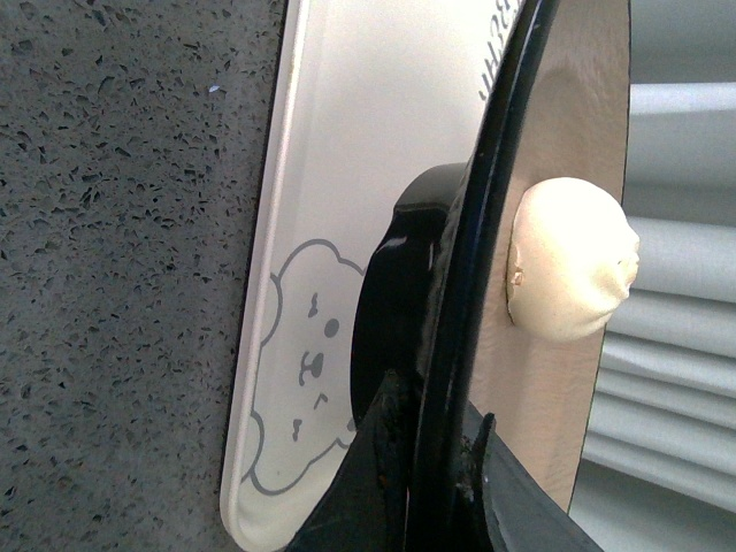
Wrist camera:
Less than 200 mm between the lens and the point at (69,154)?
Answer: Yes
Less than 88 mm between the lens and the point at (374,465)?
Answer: Yes
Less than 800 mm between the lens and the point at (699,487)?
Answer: Yes
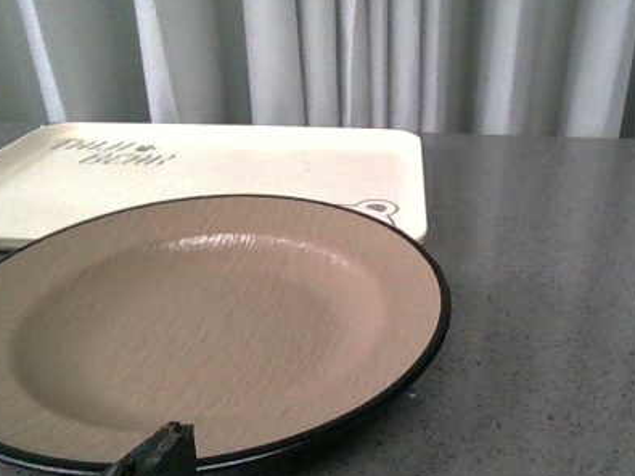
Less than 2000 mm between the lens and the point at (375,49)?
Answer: Yes
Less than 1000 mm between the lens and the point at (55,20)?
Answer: Yes
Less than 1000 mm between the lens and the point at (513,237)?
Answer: Yes
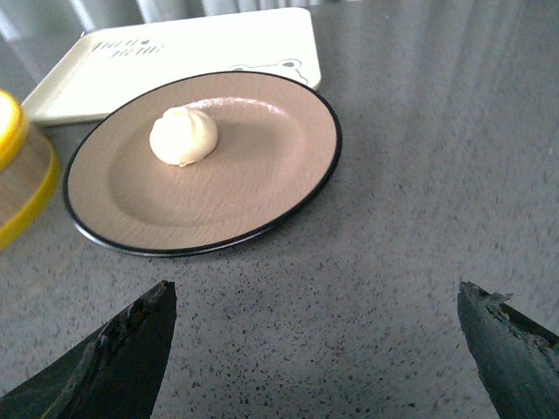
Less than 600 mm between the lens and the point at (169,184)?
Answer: Yes
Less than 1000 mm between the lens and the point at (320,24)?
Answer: Yes
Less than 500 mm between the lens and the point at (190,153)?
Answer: Yes
